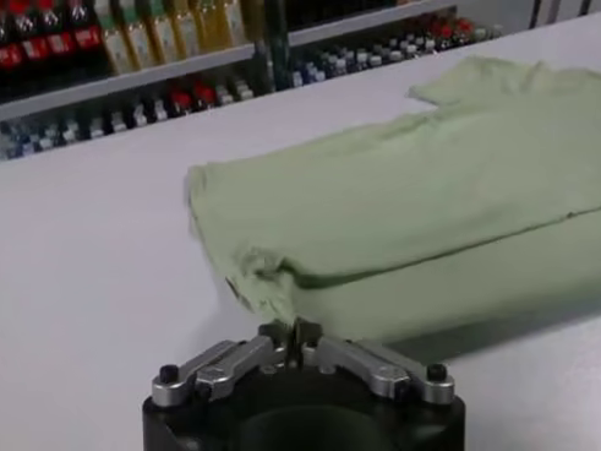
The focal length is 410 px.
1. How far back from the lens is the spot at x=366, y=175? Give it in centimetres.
42.5
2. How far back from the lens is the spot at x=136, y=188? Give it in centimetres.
46.3
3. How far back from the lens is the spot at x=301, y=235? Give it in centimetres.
35.7
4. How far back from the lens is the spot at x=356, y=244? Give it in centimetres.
34.2
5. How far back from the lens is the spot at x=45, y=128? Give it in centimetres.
130.6
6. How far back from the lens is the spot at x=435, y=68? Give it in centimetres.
66.2
